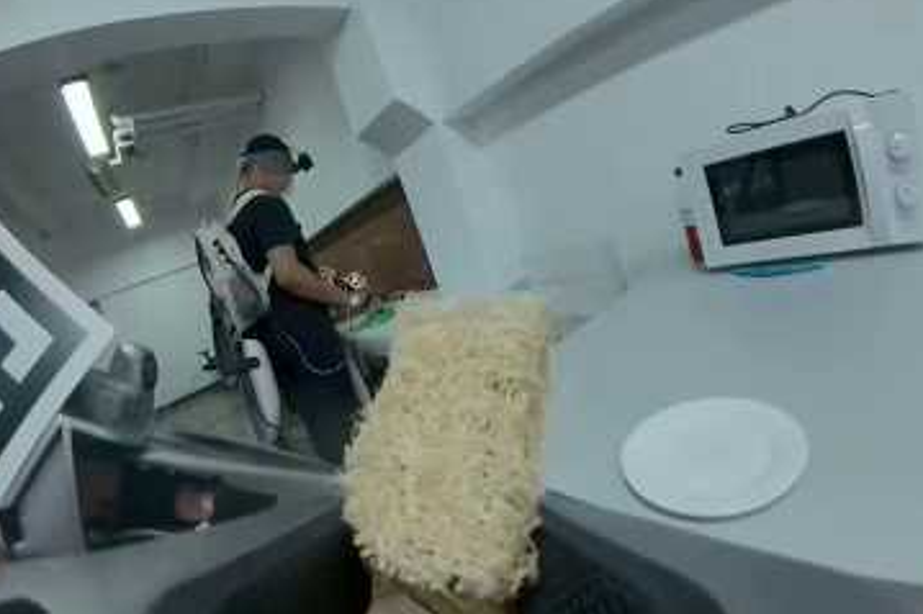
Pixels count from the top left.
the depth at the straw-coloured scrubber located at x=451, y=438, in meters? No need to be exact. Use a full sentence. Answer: In this image, the depth of the straw-coloured scrubber located at x=451, y=438 is roughly 0.10m.
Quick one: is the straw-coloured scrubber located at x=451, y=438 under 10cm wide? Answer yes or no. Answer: yes
